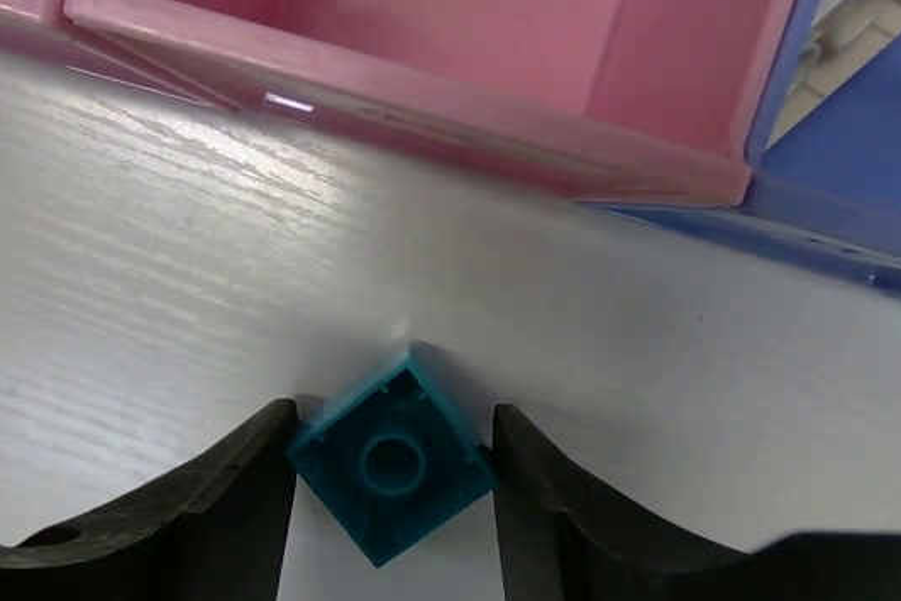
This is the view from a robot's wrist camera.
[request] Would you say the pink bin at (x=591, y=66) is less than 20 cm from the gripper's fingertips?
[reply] Yes
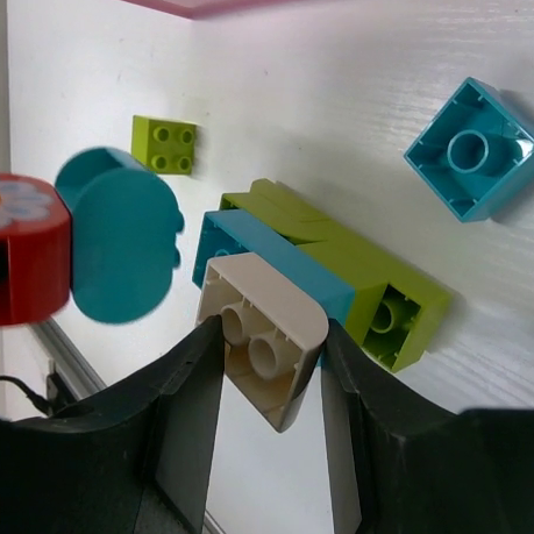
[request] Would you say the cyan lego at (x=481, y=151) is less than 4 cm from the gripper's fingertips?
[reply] No
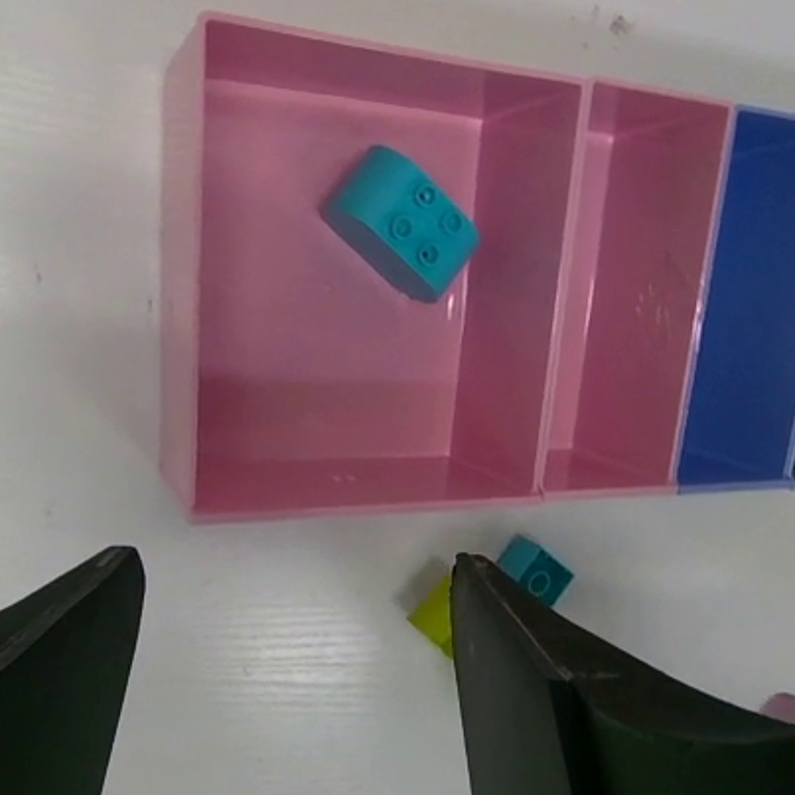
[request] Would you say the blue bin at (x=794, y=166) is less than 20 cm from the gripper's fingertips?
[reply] No
